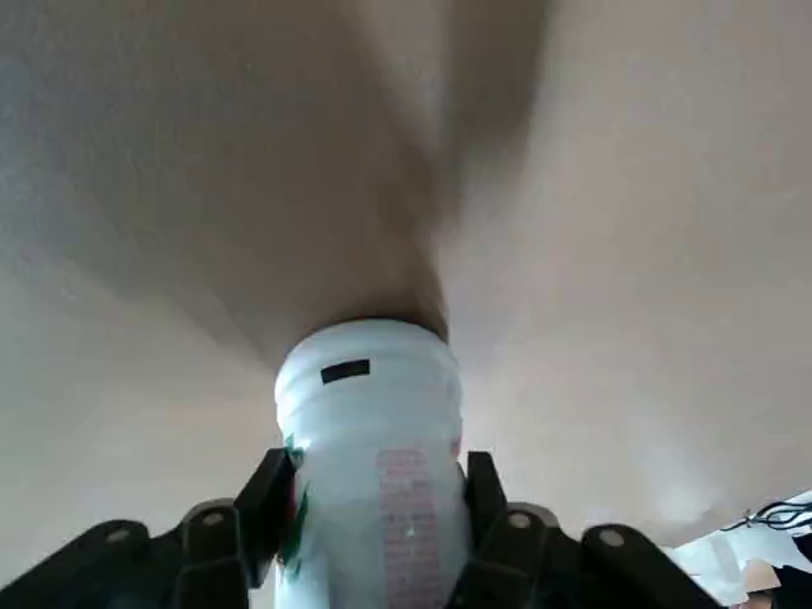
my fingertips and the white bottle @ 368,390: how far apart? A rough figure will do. The white bottle @ 368,390 is 0.03 metres away.
